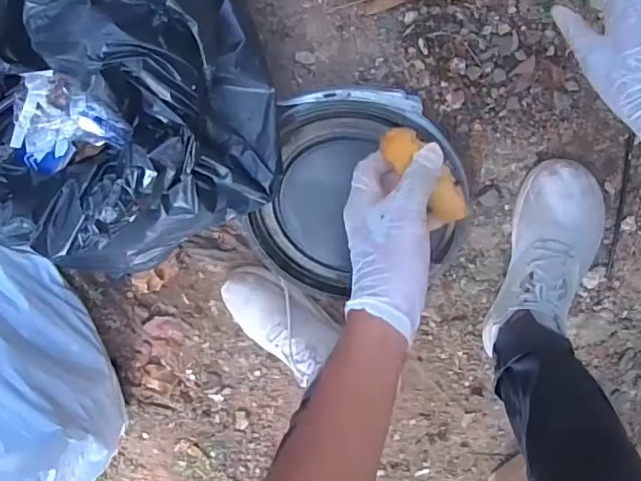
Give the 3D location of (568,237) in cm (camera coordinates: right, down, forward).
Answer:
(28.7, -1.1, 61.6)

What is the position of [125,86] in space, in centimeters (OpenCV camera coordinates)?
(-18.6, -15.4, 51.1)

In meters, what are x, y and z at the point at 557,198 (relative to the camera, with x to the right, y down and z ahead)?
(0.270, -0.055, 0.611)

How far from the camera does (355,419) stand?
36.0cm

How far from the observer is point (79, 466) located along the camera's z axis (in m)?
0.77

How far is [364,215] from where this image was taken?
42.0 centimetres

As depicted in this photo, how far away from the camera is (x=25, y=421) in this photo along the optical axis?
673 mm

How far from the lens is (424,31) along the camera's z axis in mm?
578

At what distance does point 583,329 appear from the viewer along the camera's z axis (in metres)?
0.74

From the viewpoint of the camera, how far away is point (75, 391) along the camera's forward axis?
30.07 inches

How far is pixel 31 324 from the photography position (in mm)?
738

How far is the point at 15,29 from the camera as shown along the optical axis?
1.600ft
